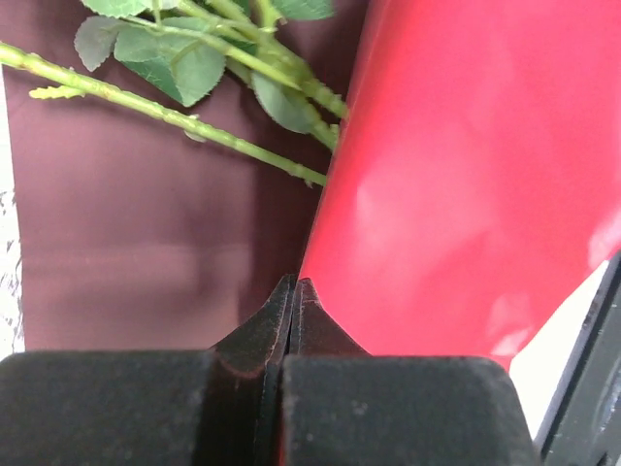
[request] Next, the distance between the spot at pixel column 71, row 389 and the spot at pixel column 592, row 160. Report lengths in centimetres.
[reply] Somewhere around 27.4 centimetres.
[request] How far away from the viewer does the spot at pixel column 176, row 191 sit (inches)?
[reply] About 6.2 inches from the camera.
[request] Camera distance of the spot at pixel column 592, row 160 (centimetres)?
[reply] Looks like 22.3 centimetres.
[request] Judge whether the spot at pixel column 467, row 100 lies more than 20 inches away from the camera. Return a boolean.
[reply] False
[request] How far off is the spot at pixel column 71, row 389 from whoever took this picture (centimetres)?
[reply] Its depth is about 3.2 centimetres.
